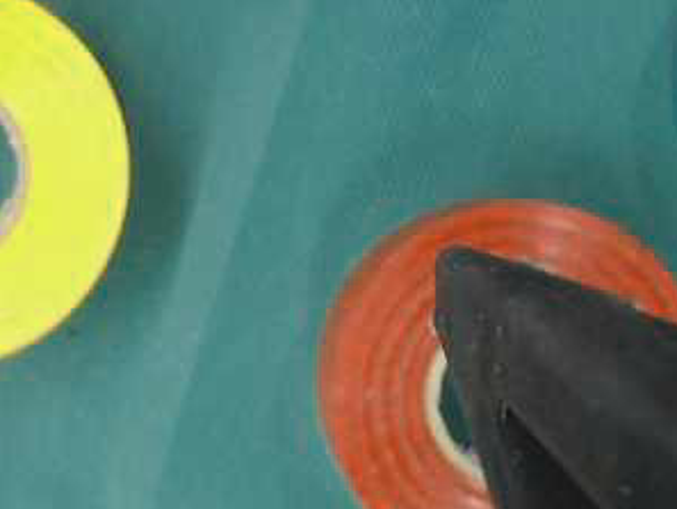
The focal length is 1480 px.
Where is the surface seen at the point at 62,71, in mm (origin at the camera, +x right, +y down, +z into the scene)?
(-49, -33, 262)

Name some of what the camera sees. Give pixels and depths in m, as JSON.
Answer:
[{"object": "red tape", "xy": [400, 402], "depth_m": 0.279}]

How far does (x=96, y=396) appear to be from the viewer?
0.287m

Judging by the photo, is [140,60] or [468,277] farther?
[140,60]

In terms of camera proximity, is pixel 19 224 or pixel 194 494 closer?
pixel 19 224

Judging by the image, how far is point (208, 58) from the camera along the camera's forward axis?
282mm

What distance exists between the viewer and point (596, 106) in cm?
29.5

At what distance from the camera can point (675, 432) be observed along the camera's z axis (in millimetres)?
96

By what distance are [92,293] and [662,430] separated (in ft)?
0.653

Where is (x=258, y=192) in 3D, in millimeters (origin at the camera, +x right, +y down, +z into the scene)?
(-15, -12, 287)

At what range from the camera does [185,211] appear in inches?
11.22

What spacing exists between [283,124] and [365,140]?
16 millimetres

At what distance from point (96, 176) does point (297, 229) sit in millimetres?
44

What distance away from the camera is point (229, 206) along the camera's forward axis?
0.286 m

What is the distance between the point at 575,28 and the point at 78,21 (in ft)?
0.316

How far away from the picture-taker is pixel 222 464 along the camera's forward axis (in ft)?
0.959

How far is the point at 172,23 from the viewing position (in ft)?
0.919
